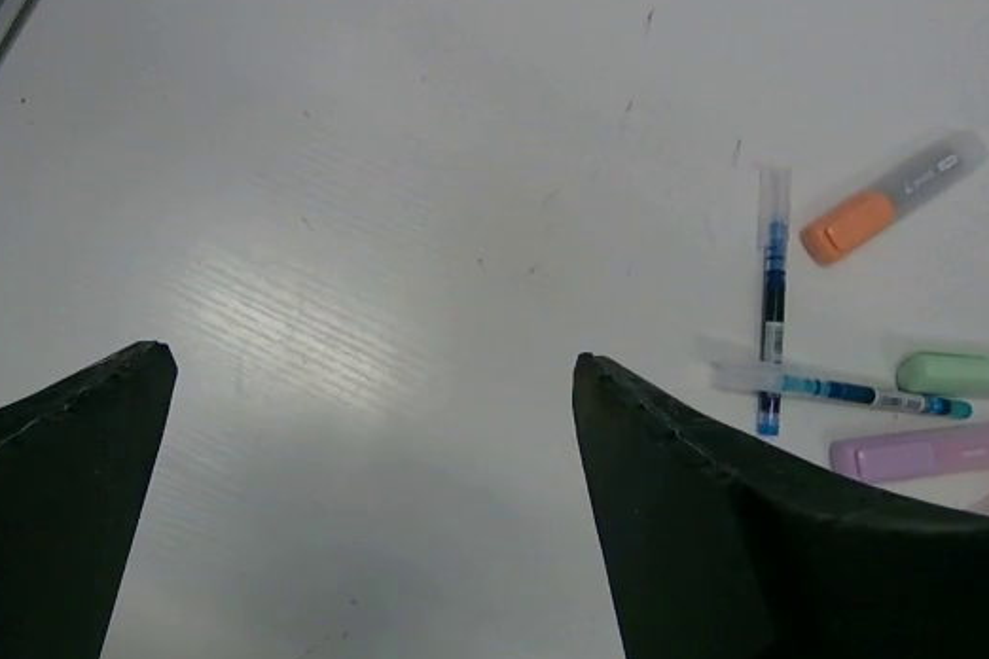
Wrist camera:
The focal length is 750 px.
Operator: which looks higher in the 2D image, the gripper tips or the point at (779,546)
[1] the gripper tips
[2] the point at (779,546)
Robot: 1
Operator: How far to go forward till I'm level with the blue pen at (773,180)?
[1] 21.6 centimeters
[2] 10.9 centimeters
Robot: 1
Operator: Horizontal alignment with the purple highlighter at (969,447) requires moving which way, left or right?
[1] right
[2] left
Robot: 1
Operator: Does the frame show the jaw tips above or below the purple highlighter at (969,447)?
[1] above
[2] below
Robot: 1
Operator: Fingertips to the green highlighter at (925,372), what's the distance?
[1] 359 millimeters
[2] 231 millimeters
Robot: 1
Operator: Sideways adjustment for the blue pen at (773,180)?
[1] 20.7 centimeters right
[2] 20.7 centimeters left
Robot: 1
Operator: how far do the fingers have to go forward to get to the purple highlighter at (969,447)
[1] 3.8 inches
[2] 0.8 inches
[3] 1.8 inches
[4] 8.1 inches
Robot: 1
